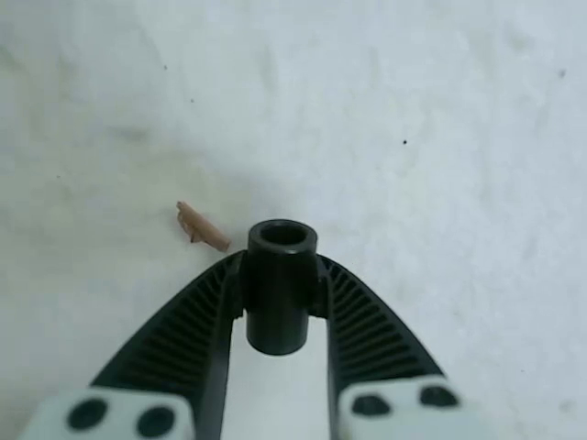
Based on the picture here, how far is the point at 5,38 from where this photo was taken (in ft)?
0.41

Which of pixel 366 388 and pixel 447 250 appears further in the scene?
pixel 447 250

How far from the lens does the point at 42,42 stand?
0.12 m

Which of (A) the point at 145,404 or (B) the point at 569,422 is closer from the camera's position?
(A) the point at 145,404

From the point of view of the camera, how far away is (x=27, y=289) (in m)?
0.14

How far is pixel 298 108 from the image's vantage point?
13.1 cm

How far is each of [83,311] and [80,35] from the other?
0.09 meters

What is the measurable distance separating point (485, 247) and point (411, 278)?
0.03 meters

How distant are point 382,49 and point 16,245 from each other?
0.14 m

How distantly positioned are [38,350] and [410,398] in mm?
136

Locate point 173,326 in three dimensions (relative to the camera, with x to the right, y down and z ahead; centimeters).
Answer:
(-3.0, 2.5, 9.7)

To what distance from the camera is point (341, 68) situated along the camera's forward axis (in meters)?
0.13

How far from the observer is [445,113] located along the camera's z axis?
0.13 m

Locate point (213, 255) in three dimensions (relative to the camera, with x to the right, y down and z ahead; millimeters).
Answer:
(-31, 12, 144)

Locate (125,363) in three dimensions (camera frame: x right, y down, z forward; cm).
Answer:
(-3.7, 3.0, 8.6)

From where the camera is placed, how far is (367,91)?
0.13m

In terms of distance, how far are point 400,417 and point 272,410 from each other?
97mm

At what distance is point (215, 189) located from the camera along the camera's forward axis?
0.448ft

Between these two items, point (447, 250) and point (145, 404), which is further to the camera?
point (447, 250)

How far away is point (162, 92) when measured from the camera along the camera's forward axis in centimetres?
13.0

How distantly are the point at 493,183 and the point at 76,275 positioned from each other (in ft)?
0.47

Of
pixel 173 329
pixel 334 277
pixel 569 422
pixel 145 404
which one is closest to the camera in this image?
pixel 145 404

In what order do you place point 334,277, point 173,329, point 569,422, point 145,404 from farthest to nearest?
point 569,422
point 334,277
point 173,329
point 145,404
